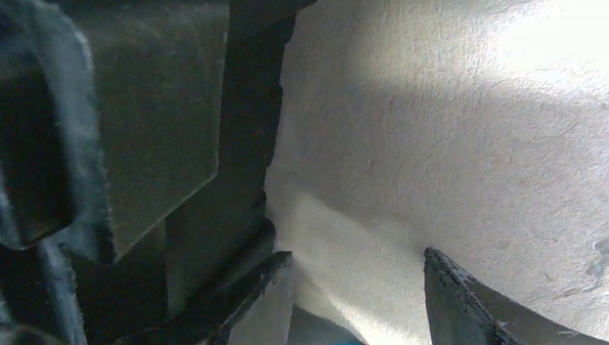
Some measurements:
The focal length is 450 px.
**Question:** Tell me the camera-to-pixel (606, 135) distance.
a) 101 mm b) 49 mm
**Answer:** a

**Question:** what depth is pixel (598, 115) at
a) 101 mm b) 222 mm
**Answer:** a

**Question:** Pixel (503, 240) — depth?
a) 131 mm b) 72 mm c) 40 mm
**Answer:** a

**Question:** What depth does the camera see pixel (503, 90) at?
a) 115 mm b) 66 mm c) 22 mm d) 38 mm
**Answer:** a

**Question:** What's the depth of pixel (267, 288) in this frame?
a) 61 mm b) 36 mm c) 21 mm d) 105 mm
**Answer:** d

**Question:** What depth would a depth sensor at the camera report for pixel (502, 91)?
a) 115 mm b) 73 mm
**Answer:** a

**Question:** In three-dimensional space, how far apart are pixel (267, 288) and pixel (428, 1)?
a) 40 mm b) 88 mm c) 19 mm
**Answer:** b

